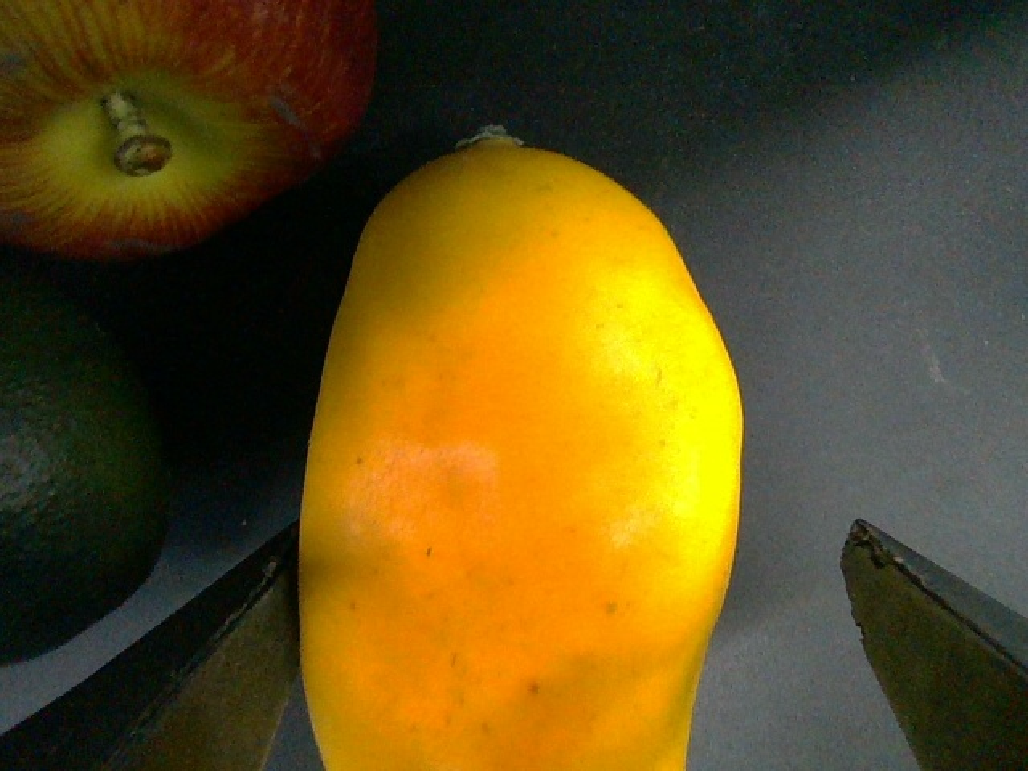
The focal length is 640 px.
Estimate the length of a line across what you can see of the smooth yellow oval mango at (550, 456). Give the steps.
True size ≈ 5.7 cm
Edges: (309, 451), (741, 461)
Size in the image = √((741 - 309)² + (461 - 451)²) = 432 px
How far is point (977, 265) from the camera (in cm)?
13.9
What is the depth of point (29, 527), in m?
0.084
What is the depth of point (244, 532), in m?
0.125
